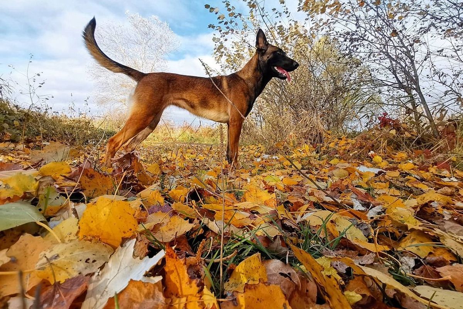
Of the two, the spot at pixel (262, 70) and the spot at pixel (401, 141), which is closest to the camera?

the spot at pixel (401, 141)

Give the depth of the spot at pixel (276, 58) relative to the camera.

132 cm

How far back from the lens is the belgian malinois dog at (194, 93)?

127 cm

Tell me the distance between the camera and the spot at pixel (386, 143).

112 cm

